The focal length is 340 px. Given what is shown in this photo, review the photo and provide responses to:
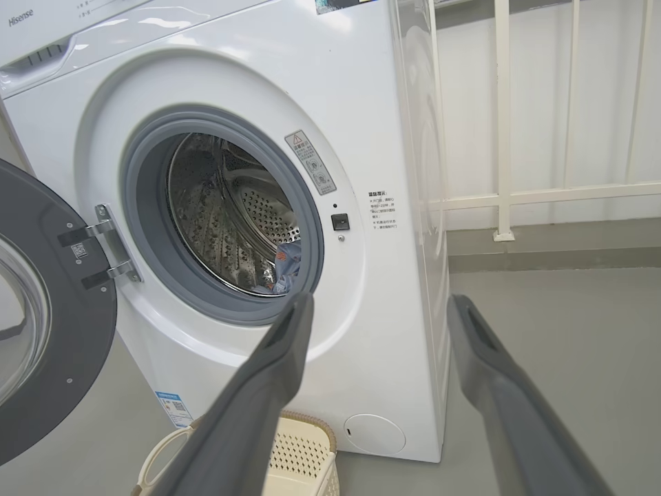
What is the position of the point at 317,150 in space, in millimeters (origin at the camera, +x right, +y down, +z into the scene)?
(-14, -115, 403)

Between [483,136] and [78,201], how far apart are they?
1043 mm

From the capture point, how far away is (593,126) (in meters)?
0.931

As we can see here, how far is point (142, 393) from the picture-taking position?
3.043 feet

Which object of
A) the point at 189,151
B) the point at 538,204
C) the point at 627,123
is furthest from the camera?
the point at 538,204

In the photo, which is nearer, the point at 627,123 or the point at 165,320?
the point at 165,320

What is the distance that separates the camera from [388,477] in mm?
557

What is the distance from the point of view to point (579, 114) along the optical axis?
3.062 ft

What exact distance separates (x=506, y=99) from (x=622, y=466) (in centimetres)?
89.1

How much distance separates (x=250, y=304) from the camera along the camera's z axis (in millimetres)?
613

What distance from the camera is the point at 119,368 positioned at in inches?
42.02

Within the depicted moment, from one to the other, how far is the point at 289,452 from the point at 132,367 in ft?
2.260

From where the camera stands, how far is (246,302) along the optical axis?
2.021 feet

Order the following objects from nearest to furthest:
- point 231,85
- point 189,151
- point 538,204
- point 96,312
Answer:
point 231,85 → point 96,312 → point 189,151 → point 538,204

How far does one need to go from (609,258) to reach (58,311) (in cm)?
132.4

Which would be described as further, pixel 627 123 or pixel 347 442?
pixel 627 123

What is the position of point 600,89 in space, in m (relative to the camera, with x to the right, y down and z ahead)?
(0.793, -0.469, 0.890)

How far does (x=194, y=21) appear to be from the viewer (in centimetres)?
37.6

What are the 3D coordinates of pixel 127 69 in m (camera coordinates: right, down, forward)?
(-0.248, -0.220, 0.435)

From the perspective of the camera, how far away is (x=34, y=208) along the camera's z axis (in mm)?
496

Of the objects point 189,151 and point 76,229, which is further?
point 189,151

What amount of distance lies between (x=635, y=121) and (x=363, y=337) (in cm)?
106.0

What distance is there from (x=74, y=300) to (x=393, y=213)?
0.494 m
